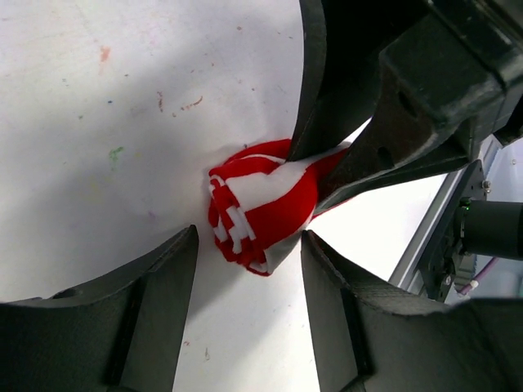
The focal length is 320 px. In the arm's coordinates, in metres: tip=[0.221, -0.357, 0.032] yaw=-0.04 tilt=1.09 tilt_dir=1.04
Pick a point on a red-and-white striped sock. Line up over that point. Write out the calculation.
Red-and-white striped sock: pixel (264, 195)
Where the gripper would land: (247, 236)
Gap right in the image: about -0.003 m
Gap up in the image: about 0.019 m
Image right, in the arm's axes = (cos(yaw), sin(yaw)) = (cos(-0.04), sin(-0.04)) = (0.999, -0.040)
Image up, in the arm's axes = (-sin(yaw), cos(yaw)) = (0.040, 0.999)
Move = gap right * image right + gap up * image up = -0.003 * (0.999, -0.040) + 0.019 * (0.040, 0.999) = (-0.002, 0.019) m
Goal = tip + move = (0.221, -0.357) + (-0.002, 0.019) = (0.219, -0.338) m
Distance to move = sqrt((-0.002)^2 + 0.019^2) = 0.019 m
Lined up before moving (within 0.02 m)? 0.019 < 0.02, so yes
